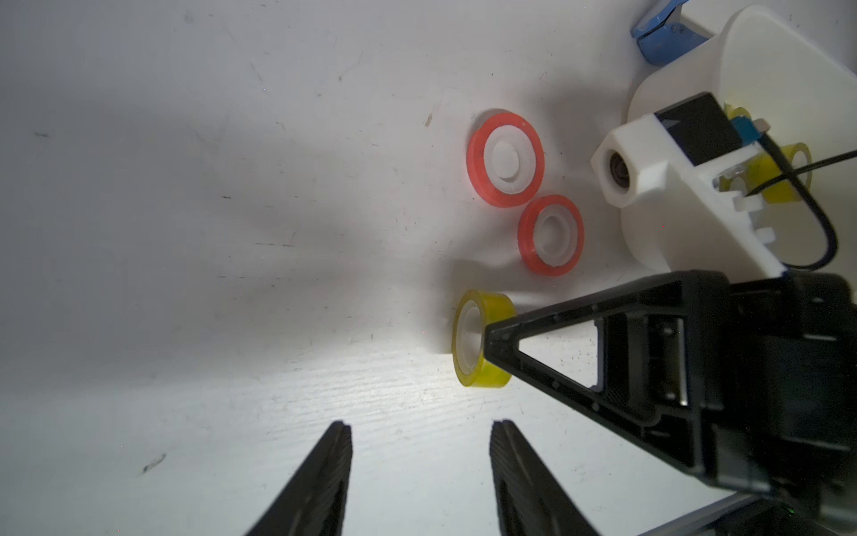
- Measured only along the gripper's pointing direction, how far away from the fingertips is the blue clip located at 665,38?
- Roughly 21 centimeters
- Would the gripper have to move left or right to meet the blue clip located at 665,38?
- Right
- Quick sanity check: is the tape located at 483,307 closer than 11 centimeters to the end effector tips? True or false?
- True
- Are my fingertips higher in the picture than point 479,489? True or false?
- True
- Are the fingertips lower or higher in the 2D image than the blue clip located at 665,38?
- Lower
